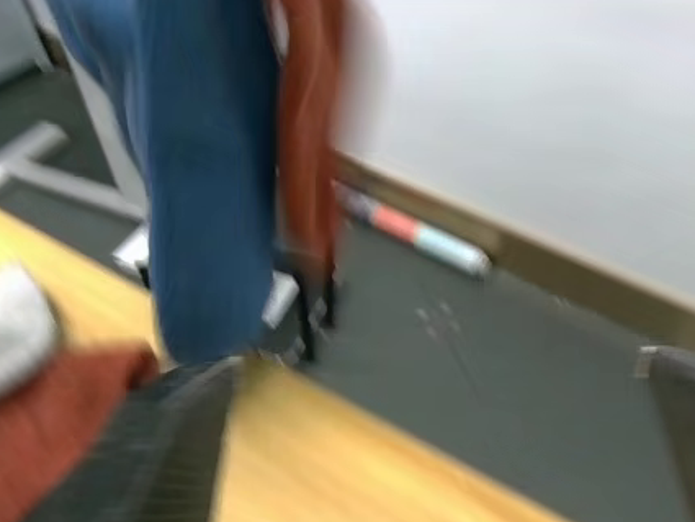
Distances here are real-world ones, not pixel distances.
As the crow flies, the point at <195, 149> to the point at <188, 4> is 4.3 cm.
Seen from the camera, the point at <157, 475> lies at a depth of 6.9 cm.
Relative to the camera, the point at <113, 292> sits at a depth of 31.9 cm.
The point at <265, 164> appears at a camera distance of 24.3 cm.
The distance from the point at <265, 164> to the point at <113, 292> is 12.5 cm.
